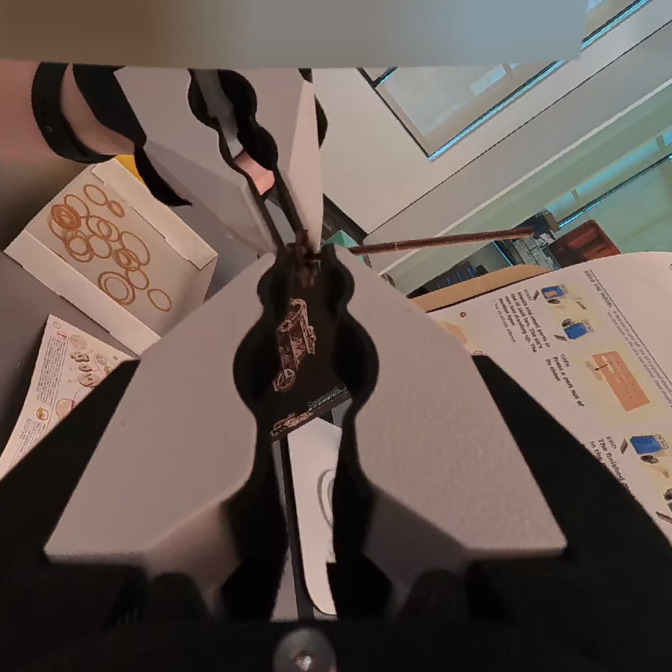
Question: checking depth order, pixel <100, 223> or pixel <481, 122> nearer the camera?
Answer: pixel <100, 223>

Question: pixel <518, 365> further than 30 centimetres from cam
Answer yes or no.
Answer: yes

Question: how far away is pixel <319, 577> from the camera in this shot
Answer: roughly 54.1 centimetres

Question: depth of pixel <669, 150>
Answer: roughly 402.2 centimetres

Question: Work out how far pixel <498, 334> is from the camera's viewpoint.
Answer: roughly 55.5 centimetres

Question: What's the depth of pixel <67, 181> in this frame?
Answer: roughly 52.7 centimetres

